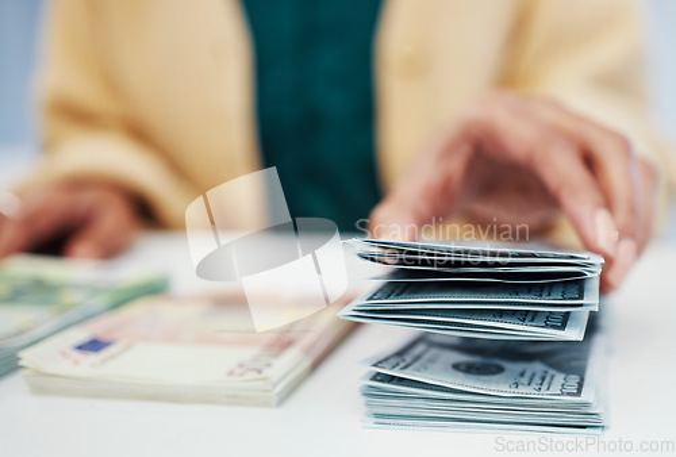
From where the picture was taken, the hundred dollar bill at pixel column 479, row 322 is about 25.1 cm away.
